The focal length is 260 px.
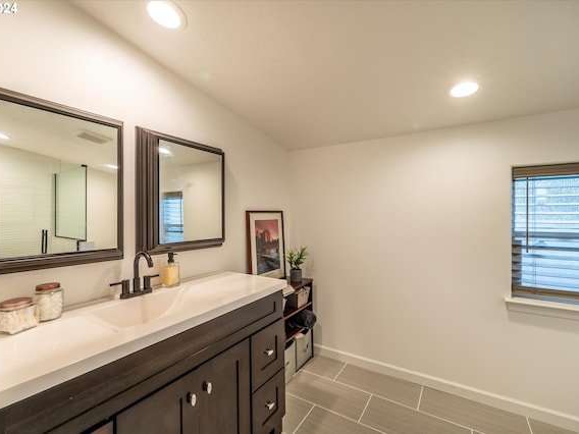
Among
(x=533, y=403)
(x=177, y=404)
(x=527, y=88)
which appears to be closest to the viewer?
(x=177, y=404)

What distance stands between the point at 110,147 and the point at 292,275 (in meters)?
1.74

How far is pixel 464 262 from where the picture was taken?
199 centimetres

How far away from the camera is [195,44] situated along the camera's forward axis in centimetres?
148

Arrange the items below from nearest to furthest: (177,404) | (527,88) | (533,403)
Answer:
(177,404), (527,88), (533,403)

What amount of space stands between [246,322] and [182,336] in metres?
0.38

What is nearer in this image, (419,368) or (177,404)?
(177,404)

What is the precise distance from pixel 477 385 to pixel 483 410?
6.0 inches

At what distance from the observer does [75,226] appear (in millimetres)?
1285

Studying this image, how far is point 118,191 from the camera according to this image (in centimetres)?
143

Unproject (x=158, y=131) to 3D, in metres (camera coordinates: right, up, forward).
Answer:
(-0.80, 0.52, 1.63)

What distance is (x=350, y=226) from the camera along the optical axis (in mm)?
2501

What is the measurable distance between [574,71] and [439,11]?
0.92m

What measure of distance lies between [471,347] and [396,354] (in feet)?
1.94

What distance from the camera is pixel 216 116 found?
6.63ft

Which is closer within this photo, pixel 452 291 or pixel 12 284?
pixel 12 284

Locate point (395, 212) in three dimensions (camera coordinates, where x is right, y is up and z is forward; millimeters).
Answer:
(933, 40, 2267)

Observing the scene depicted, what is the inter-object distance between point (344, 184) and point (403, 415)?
1.88 m

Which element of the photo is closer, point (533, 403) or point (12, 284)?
point (12, 284)

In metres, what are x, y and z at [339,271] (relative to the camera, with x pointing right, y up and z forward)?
(0.50, -0.54, 2.56)

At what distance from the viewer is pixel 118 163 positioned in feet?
4.68

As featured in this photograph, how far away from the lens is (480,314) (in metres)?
1.94

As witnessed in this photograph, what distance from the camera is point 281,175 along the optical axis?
8.95 feet
